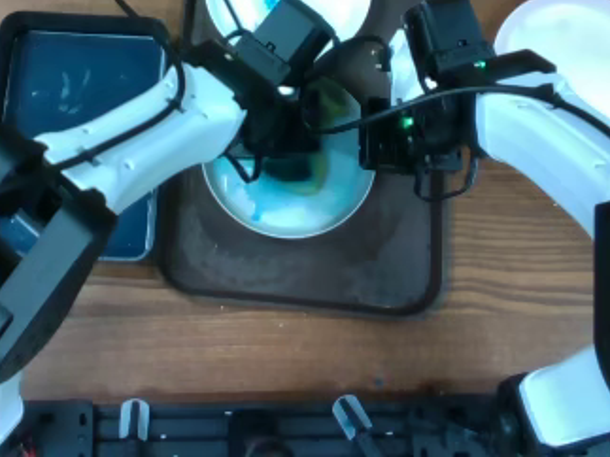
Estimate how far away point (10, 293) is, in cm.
46.8
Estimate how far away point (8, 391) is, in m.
0.630
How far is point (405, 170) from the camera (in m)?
0.826
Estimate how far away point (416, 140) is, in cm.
78.4
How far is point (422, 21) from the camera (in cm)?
75.0
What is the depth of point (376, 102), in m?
0.824
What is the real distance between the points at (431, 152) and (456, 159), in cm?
6.4
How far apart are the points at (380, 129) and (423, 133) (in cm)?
5.1
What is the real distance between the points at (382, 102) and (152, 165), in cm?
35.6
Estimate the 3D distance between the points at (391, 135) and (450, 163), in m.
0.066
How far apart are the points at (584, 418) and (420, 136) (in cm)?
27.3
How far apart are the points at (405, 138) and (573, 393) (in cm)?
27.2
